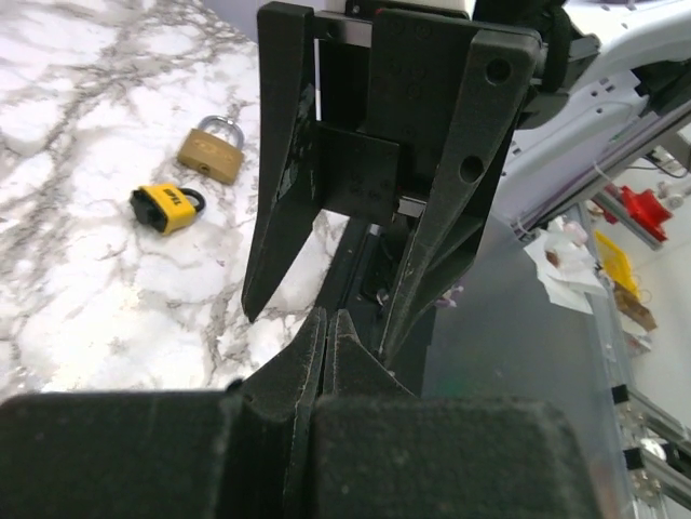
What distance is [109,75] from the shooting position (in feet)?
1.590

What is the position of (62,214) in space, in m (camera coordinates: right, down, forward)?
(-0.255, -0.044, 0.372)

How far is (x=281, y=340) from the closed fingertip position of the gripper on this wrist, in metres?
0.291

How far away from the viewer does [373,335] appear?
1.626 feet

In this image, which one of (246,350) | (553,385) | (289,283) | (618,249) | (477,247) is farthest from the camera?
(618,249)

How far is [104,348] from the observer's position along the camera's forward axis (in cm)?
33.5

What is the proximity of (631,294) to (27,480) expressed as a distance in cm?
288.9

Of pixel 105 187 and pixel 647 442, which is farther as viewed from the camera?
pixel 647 442

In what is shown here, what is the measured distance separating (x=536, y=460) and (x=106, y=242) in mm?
422

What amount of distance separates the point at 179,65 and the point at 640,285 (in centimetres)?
289.4

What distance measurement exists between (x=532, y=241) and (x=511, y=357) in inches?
11.86

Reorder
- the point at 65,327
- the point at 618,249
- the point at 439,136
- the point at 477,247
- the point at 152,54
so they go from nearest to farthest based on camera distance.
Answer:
the point at 439,136 < the point at 477,247 < the point at 65,327 < the point at 152,54 < the point at 618,249

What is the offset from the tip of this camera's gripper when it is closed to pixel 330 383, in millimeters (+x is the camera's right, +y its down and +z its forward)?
(3, 4, -66)

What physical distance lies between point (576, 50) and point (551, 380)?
1.672 feet

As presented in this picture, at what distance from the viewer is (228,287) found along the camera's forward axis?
426mm

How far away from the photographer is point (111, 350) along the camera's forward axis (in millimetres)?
337

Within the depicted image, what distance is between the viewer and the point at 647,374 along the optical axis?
222.2cm

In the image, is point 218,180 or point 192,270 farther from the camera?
point 218,180

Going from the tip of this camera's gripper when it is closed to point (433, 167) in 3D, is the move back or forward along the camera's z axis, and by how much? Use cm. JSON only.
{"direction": "forward", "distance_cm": 3.7}

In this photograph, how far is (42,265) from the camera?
342 mm

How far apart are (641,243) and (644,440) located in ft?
8.560

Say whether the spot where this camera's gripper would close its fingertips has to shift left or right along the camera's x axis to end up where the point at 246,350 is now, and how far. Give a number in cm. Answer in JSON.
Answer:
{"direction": "left", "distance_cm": 9.0}

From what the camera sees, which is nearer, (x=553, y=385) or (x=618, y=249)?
(x=553, y=385)

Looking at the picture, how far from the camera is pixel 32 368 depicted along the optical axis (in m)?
0.303

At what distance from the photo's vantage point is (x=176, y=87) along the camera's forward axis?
0.535 metres

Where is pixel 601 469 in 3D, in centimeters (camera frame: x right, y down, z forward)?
(35.9, 29.0, 59.3)

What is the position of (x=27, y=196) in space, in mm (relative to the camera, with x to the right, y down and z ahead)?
(-280, -60, 364)
